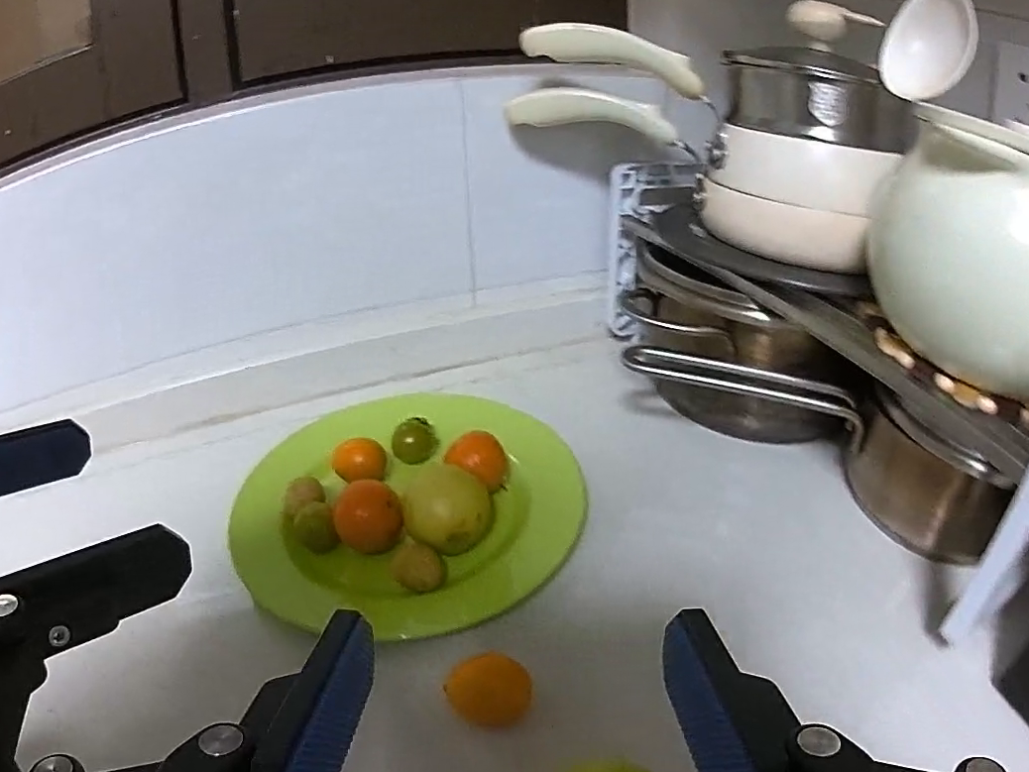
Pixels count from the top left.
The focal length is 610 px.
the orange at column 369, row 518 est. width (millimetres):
40
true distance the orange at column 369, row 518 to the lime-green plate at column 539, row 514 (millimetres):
100
